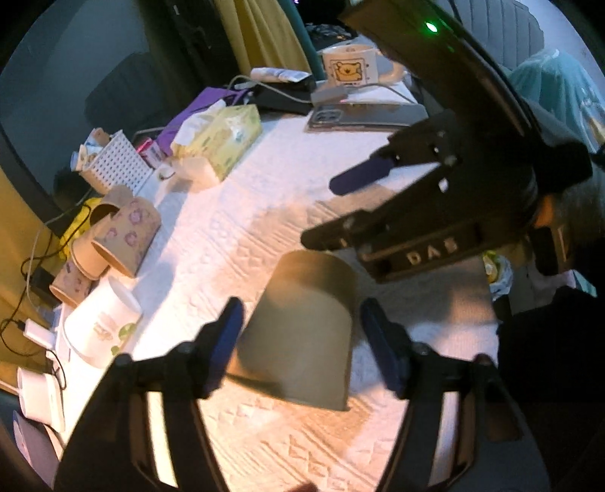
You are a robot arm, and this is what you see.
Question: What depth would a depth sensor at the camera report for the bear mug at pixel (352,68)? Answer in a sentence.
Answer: The camera is separated from the bear mug at pixel (352,68) by 29.2 cm.

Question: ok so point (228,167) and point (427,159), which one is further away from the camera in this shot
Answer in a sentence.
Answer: Measured from the camera, the farther of point (228,167) and point (427,159) is point (228,167).

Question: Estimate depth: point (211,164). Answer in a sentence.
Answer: Along the camera's viewing axis, point (211,164) is 24.9 cm out.

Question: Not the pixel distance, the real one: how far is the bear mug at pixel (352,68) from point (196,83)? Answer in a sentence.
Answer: In the real scene, the bear mug at pixel (352,68) and point (196,83) are separated by 80.5 cm, point to point.

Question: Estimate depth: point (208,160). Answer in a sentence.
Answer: From the lens, point (208,160) is about 24.3 cm away.

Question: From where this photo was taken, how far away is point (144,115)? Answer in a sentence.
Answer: Seen from the camera, point (144,115) lies at a depth of 61.7 cm.

